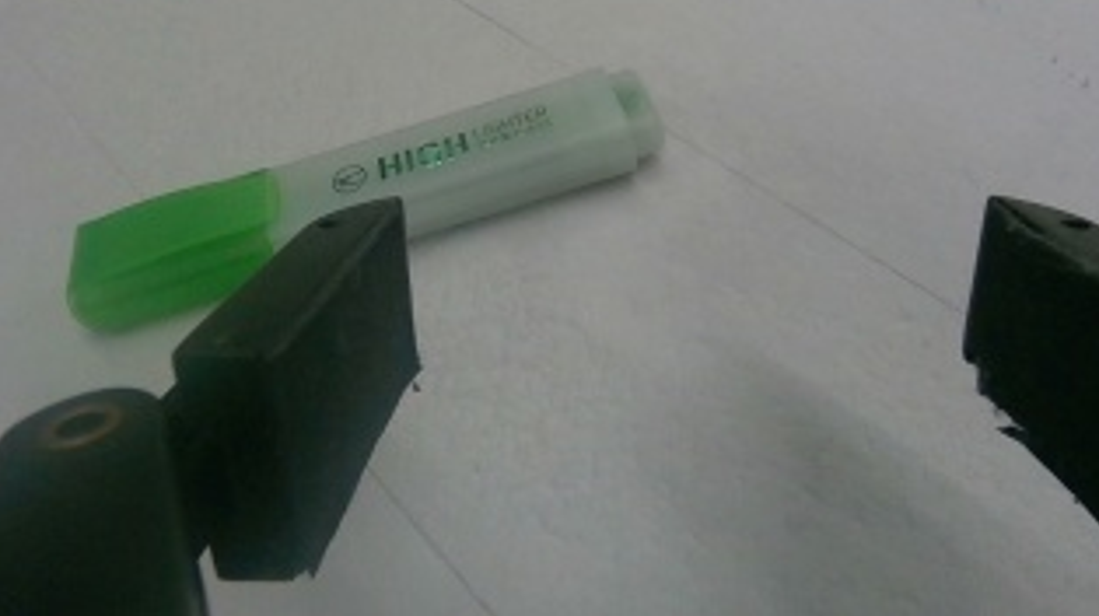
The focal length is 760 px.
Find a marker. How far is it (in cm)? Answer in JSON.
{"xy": [568, 134], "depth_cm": 15.8}
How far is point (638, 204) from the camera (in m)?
0.16
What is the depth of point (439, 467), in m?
0.13
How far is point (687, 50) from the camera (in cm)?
19.1
